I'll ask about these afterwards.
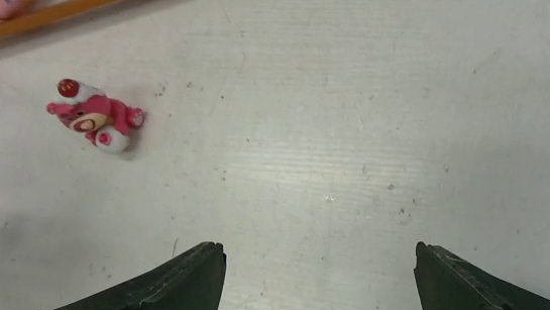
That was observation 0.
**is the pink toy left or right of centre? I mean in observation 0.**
left

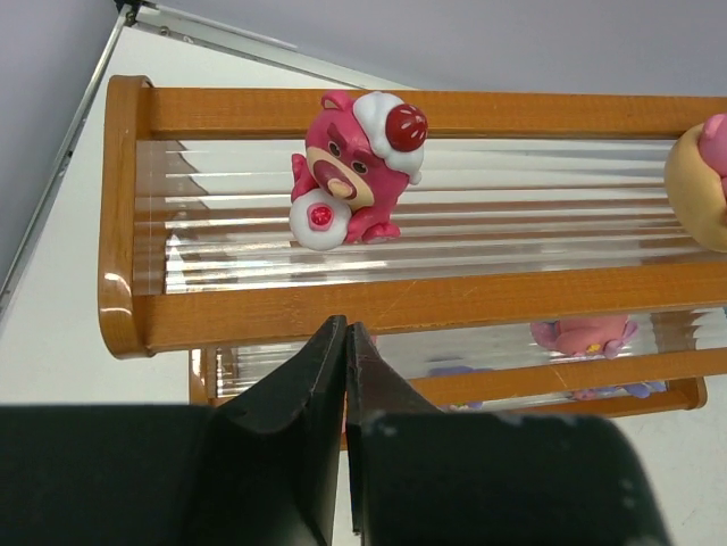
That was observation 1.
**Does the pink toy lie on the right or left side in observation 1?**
right

